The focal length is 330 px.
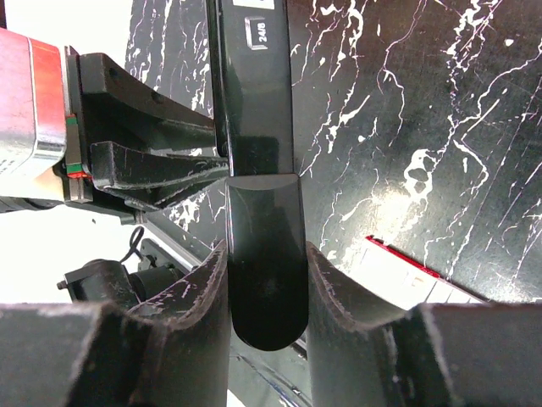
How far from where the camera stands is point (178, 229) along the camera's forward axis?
19.91 inches

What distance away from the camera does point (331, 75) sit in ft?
1.064

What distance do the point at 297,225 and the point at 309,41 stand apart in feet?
0.931

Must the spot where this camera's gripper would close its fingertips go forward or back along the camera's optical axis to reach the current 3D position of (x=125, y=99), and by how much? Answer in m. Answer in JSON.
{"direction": "forward", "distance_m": 0.024}

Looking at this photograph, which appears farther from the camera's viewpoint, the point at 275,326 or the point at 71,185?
the point at 71,185

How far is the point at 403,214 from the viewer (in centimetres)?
28.8

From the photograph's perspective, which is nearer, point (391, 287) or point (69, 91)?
point (69, 91)

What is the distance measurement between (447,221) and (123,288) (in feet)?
1.200

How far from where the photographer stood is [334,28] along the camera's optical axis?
1.048 feet

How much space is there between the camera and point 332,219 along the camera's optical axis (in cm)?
33.3

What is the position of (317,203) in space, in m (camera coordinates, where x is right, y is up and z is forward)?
(0.044, 0.003, 0.343)

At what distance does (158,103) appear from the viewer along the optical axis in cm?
19.7

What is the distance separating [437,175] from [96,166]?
0.245 meters

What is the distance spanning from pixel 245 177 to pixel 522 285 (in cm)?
23.3

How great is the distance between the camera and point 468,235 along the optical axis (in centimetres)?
25.7

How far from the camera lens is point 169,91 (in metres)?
0.497

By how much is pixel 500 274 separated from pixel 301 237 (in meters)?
0.207

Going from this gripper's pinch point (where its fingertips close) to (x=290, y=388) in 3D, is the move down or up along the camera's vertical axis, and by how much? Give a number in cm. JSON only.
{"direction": "down", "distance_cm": 18.9}

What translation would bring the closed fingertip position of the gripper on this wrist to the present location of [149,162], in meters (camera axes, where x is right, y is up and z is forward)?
(-0.067, 0.044, 0.033)

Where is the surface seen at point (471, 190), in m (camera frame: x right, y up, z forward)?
(0.152, 0.013, 0.254)

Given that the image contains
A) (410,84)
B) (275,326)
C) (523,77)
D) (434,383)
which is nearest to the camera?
(434,383)

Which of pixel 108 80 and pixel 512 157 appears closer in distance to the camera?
pixel 108 80

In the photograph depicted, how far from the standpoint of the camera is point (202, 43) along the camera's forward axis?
442 millimetres

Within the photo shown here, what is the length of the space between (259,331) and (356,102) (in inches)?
9.93

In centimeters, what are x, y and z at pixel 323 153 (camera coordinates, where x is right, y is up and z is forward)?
(5.0, 5.4, 33.5)

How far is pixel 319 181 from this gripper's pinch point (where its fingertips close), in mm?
202

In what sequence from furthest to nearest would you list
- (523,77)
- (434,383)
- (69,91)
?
(523,77)
(69,91)
(434,383)
